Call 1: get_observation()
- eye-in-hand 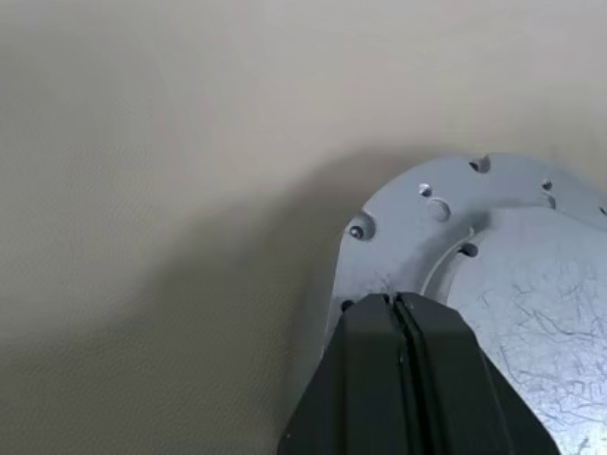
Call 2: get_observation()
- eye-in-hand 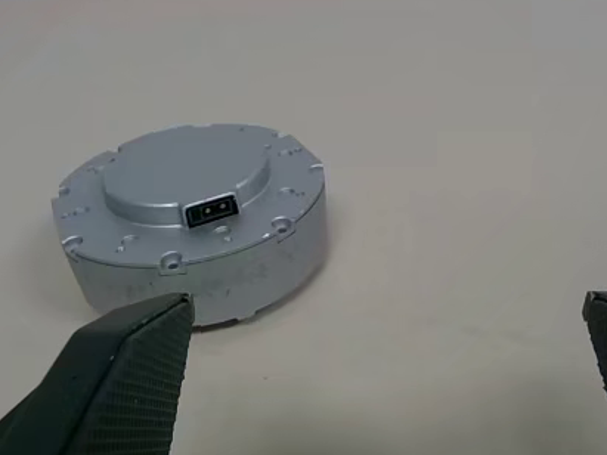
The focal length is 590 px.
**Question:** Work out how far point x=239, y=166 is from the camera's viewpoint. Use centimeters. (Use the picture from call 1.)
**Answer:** 13.2 centimeters

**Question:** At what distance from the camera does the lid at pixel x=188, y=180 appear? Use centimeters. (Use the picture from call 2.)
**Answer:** 18.5 centimeters

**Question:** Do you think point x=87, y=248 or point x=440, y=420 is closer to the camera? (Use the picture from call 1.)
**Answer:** point x=440, y=420

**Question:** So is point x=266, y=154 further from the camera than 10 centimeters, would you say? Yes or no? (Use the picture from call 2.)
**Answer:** yes

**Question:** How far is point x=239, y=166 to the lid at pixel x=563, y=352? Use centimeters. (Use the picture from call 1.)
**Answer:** 7.7 centimeters

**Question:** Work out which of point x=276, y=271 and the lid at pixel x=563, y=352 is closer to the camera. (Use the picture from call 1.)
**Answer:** the lid at pixel x=563, y=352

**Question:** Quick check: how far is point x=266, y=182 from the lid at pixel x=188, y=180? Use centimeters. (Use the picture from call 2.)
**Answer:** 2.5 centimeters

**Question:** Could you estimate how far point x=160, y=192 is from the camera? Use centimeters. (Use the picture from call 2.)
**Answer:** 18.1 centimeters

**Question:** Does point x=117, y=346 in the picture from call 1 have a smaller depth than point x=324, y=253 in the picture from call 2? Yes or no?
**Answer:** yes

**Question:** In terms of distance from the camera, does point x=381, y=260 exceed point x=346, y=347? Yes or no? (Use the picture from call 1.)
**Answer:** yes

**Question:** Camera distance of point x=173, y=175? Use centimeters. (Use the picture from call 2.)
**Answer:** 18.9 centimeters

